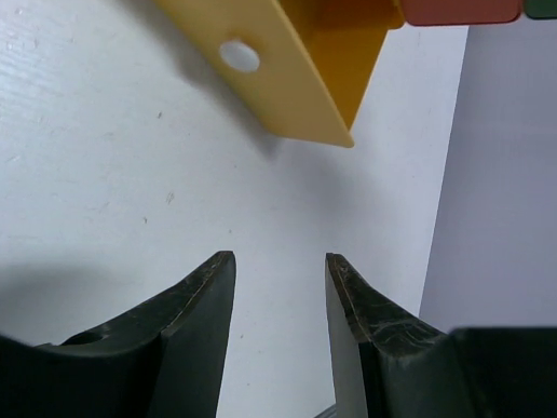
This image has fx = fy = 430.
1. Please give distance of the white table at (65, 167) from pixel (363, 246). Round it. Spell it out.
thirty-seven centimetres
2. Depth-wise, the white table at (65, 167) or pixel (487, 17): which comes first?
the white table at (65, 167)
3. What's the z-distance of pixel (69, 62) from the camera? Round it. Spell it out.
eighteen centimetres
